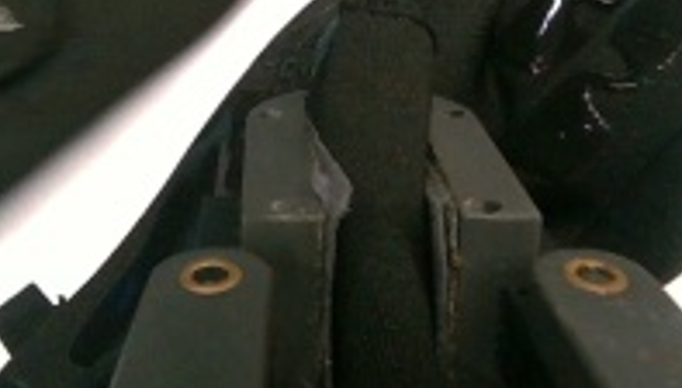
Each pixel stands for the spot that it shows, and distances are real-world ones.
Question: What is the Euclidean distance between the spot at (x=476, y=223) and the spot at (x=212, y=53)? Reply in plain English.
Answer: Estimated: 138 mm.

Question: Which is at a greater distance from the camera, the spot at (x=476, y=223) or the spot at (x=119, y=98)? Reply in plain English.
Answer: Looks like the spot at (x=119, y=98).

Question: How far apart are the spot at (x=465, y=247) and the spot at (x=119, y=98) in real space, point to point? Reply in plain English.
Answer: Somewhere around 135 mm.

